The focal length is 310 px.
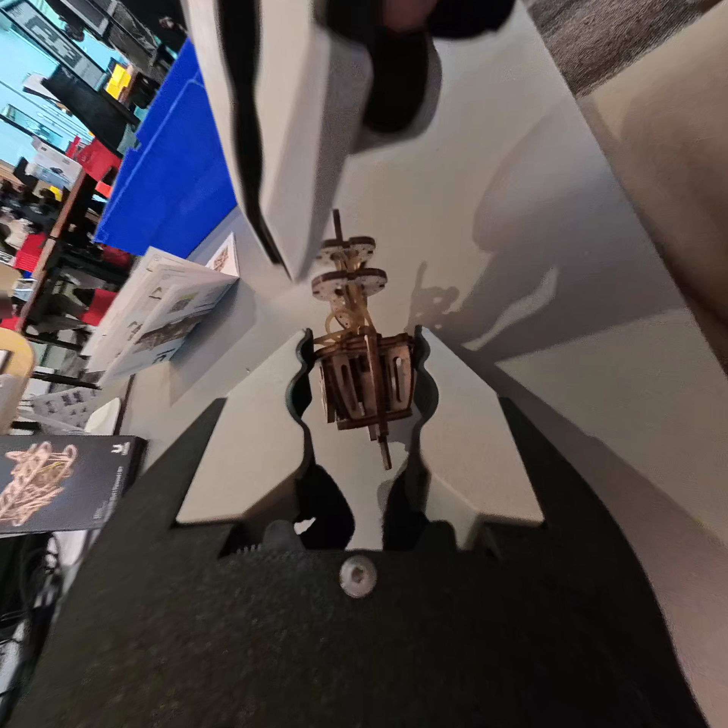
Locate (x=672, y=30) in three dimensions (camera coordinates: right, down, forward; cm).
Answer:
(75.5, -81.7, 74.8)

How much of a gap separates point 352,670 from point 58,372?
6.985m

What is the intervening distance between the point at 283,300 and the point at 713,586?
27.3 centimetres

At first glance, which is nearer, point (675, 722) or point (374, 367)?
point (675, 722)

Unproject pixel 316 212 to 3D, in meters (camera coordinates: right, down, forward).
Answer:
(-0.014, -0.044, 0.088)

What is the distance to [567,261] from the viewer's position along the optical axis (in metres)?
0.132

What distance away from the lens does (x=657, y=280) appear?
4.38 inches

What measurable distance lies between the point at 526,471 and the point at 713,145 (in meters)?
0.193

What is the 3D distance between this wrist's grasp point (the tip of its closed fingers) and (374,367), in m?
0.038

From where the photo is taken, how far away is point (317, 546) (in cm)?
16.2

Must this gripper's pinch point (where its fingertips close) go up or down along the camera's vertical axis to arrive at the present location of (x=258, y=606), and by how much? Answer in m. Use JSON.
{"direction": "down", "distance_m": 0.051}

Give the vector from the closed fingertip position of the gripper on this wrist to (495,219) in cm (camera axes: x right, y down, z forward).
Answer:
(6.9, -6.1, 0.7)

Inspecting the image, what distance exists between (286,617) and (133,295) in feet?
1.032

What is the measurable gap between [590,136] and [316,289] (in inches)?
5.70

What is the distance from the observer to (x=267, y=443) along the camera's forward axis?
0.256 feet

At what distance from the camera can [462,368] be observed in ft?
0.348

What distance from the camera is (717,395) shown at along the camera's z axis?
0.094m

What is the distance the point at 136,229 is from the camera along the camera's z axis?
1.365 ft

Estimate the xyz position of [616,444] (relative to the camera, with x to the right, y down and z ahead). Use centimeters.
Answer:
(8.7, 2.8, 10.5)

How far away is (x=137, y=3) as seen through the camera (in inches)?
44.44

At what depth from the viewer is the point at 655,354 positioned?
0.106 meters

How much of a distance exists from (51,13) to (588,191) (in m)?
5.638

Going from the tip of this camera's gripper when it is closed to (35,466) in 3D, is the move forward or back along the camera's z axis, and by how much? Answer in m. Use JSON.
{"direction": "forward", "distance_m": 0.165}

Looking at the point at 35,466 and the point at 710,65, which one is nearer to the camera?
the point at 710,65

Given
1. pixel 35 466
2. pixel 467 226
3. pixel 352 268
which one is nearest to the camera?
pixel 352 268

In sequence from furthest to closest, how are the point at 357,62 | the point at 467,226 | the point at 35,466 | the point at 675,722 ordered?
the point at 35,466, the point at 467,226, the point at 357,62, the point at 675,722

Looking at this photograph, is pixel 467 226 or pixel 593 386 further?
pixel 467 226
